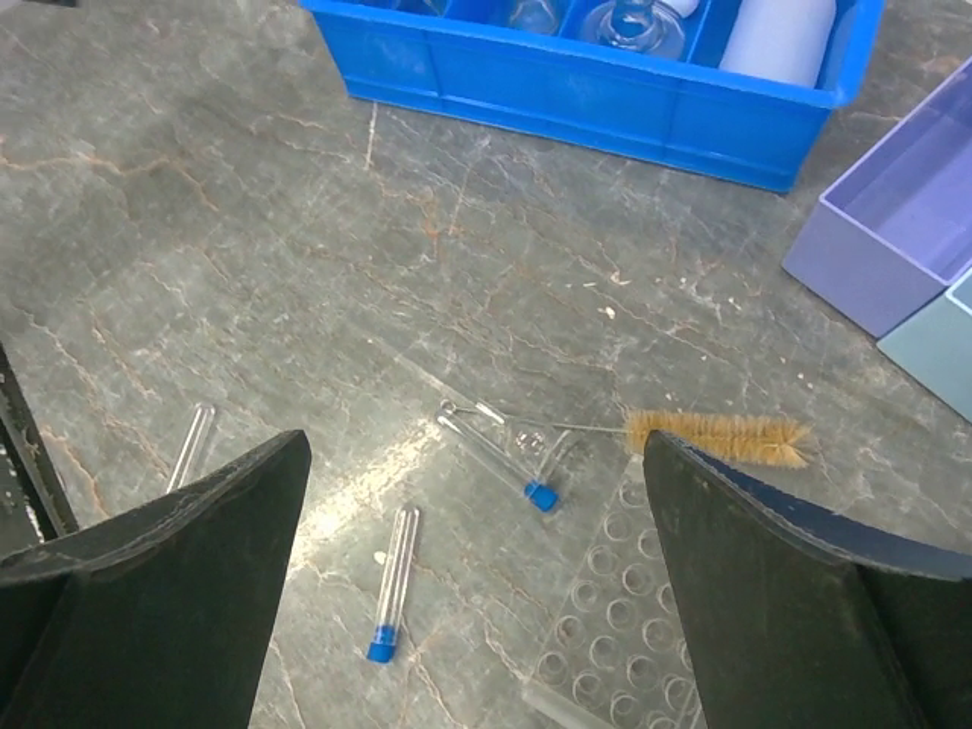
Q1. After turning the image a quarter turn clockwise, would the white squeeze bottle near column 778, row 41 sit below or above the blue-capped test tube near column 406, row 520?
A: above B: below
A1. B

Q2. Suppose the white squeeze bottle near column 778, row 41 is dragged straight away from the blue-capped test tube. Which way does it move in the camera's view, right or left?
A: left B: right
A2. B

Q3. If the robot collected items in top-down order as shown in the photo, which of the white squeeze bottle near column 778, row 41 or the blue-capped test tube would be collected earlier?
A: the blue-capped test tube B: the white squeeze bottle
A3. B

